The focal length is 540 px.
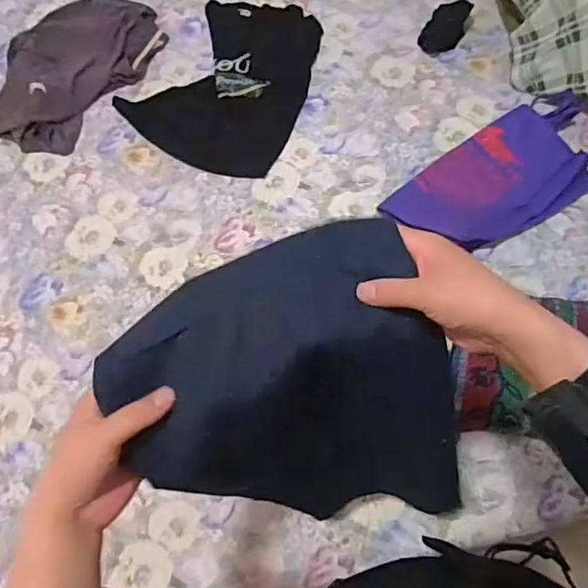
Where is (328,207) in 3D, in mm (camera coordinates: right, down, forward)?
(71, -174, 1073)

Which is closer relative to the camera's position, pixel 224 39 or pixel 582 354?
pixel 582 354

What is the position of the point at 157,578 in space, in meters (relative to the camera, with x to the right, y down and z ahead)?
(-0.210, 0.440, 0.863)

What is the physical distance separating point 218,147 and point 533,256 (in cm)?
68.6

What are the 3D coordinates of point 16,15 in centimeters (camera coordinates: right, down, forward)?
(-67.8, -68.5, 133.7)

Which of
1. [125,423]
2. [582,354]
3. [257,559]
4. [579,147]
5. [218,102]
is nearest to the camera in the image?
[582,354]

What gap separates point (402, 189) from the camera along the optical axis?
1.09m

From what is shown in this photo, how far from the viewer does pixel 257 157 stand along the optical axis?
3.741 ft

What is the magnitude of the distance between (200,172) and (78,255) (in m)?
0.30

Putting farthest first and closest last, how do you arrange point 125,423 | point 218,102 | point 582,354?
point 218,102 > point 125,423 > point 582,354

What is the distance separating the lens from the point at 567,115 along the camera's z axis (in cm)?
108.2

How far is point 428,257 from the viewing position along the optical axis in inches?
14.71

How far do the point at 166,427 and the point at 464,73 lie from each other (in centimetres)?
109.3

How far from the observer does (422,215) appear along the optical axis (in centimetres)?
105.9

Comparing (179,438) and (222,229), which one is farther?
(222,229)

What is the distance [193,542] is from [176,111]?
0.87m

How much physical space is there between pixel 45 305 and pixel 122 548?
0.46m

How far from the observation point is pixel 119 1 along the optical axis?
4.264ft

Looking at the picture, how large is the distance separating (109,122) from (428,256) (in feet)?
3.42

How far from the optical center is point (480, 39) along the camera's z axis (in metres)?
1.21

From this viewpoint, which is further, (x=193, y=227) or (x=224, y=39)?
(x=224, y=39)

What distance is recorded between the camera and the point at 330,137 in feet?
3.75

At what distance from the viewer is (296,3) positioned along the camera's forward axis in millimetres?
1269
